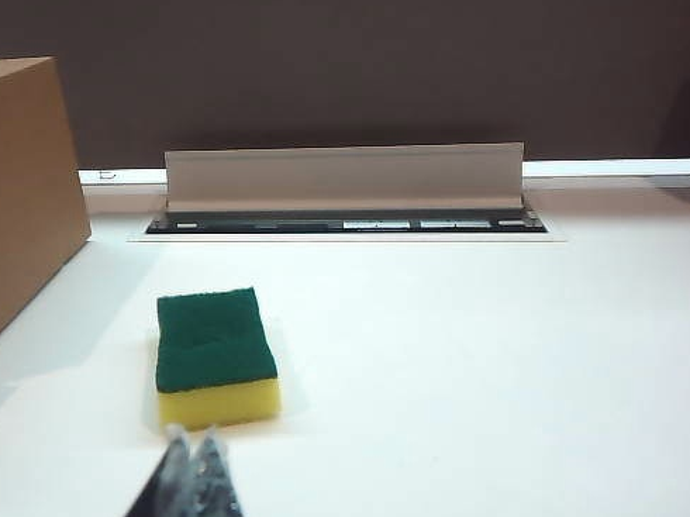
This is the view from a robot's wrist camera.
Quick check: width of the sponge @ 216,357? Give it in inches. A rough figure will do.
Looks like 3 inches.
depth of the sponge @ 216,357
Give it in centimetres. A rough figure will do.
About 38 centimetres.
